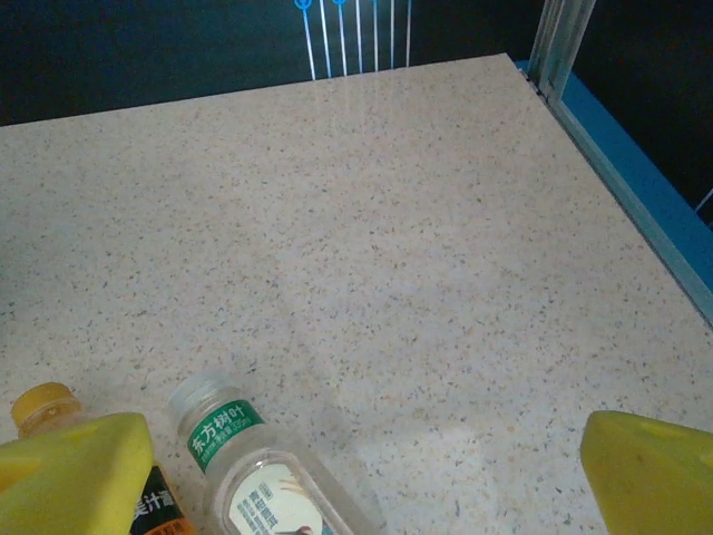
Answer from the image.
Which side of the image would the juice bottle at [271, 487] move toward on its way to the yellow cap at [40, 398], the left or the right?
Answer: Left
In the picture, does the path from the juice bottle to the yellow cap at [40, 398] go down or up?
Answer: Up
